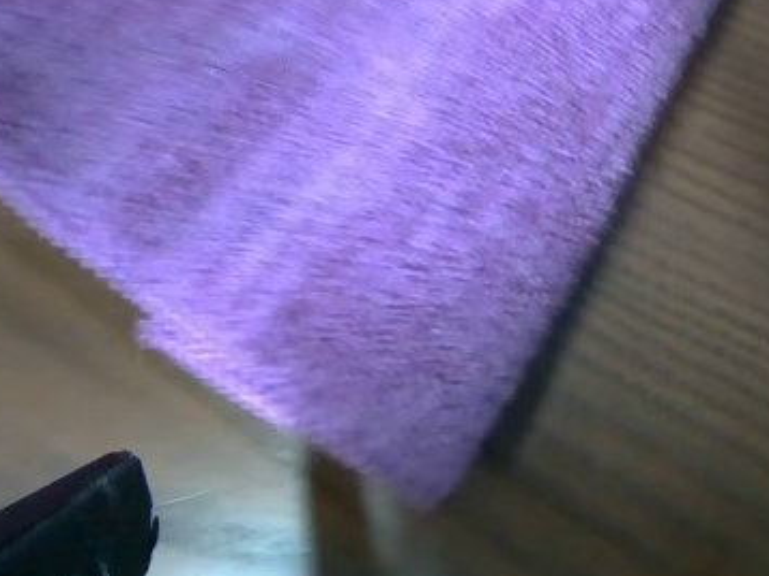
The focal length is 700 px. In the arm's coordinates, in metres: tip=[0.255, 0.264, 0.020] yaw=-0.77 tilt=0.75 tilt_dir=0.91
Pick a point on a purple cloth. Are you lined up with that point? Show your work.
Purple cloth: at (299, 80)
Going straight down, the gripper lands at: (493, 501)
Error right in the image ≈ -0.040 m
Error up in the image ≈ 0.081 m
Image right, in the arm's axes = (cos(yaw), sin(yaw)) = (cos(-0.77), sin(-0.77)) = (0.718, -0.696)
Image up, in the arm's axes = (-sin(yaw), cos(yaw)) = (0.696, 0.718)
Move = error right × image right + error up × image up = -0.040 × (0.718, -0.696) + 0.081 × (0.696, 0.718) = (0.028, 0.086) m
Goal = tip + move = (0.255, 0.264) + (0.028, 0.086) = (0.283, 0.350) m
Distance to move = √(0.028² + 0.086²) = 0.090 m
Lined up (within 0.02 m)? 0.090 ≥ 0.02, so no
